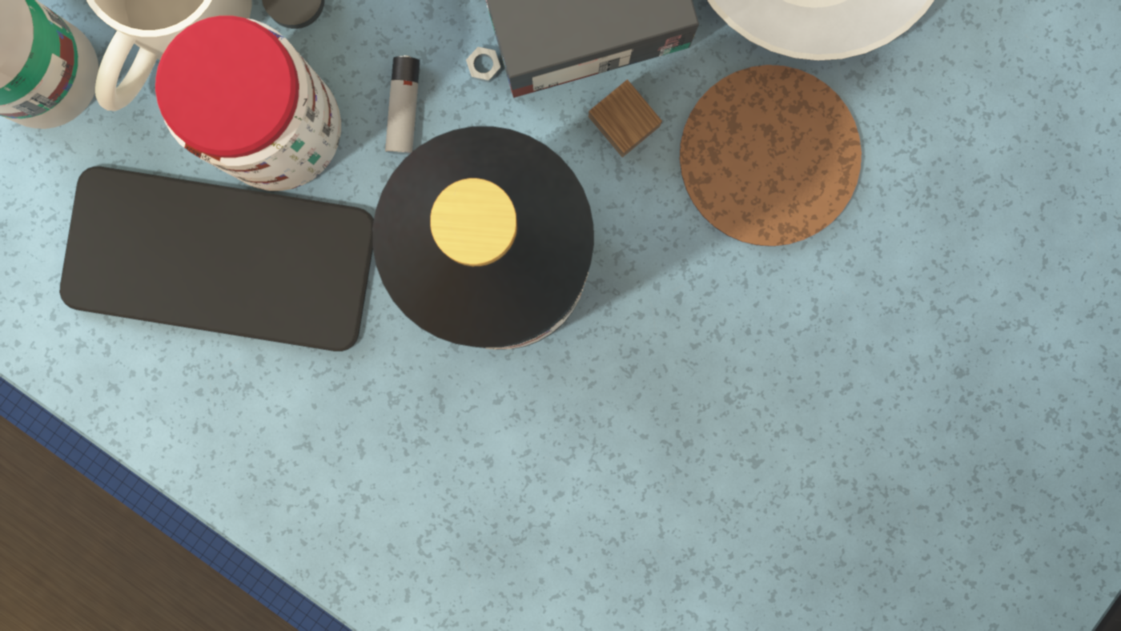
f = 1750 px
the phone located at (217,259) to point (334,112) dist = 10cm
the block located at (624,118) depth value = 90cm
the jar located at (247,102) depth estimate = 78cm
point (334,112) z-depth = 89cm
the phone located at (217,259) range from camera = 92cm
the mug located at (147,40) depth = 85cm
